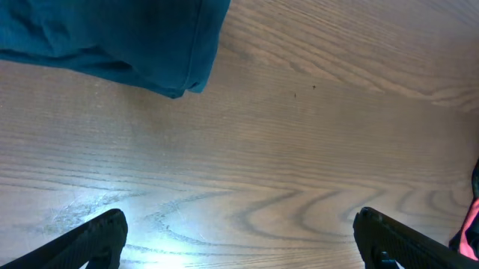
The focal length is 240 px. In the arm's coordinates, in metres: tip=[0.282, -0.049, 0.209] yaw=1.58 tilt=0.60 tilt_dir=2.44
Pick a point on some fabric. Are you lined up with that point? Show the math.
Fabric: pixel (140, 43)
Spot straight below the gripper: (166, 158)
Error right in the image ≈ -0.033 m
Error up in the image ≈ 0.107 m
Image right, in the arm's axes = (cos(yaw), sin(yaw)) = (cos(1.58), sin(1.58)) = (-0.009, 1.000)
Image up, in the arm's axes = (-sin(yaw), cos(yaw)) = (-1.000, -0.009)
Move = error right × image right + error up × image up = -0.033 × (-0.009, 1.000) + 0.107 × (-1.000, -0.009) = (-0.107, -0.034) m
Goal = tip + move = (0.282, -0.049) + (-0.107, -0.034) = (0.175, -0.083) m
Distance to move = √((-0.107)² + (-0.034)²) = 0.112 m
Lined up (within 0.02 m)? 0.112 ≥ 0.02, so no
